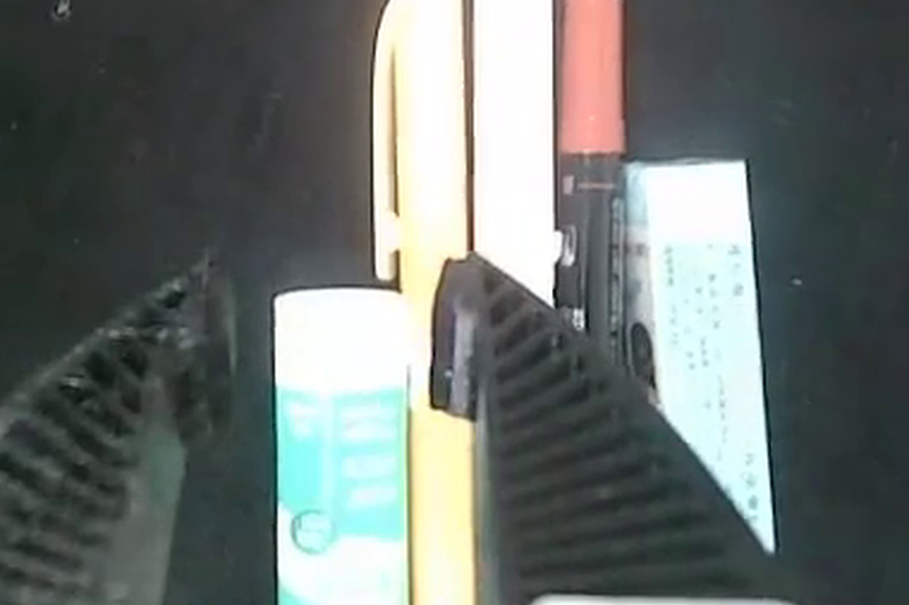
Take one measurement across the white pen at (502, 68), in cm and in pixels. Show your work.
Real size ≈ 1.3 cm
Endpoints: (472, 68), (553, 68)
Apparent size = 553 - 472 = 81 px
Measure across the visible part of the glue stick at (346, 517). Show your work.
Real size ≈ 1.9 cm
Endpoints: (276, 517), (405, 517)
Apparent size = 405 - 276 = 129 px
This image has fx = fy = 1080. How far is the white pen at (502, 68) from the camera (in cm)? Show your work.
Distance = focal length · real size / apparent size = 1080 · 1.3 / 81 = 17.3 cm
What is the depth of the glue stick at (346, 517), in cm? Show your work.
Distance = focal length · real size / apparent size = 1080 · 1.9 / 129 = 15.9 cm
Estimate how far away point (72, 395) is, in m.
0.11
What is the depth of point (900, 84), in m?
0.19
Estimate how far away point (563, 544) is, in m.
0.09
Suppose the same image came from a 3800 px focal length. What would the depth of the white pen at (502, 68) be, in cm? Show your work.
Distance = focal length · real size / apparent size = 3800 · 1.3 / 81 = 61.0 cm
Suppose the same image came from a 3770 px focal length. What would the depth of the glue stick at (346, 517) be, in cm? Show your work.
Distance = focal length · real size / apparent size = 3770 · 1.9 / 129 = 55.5 cm
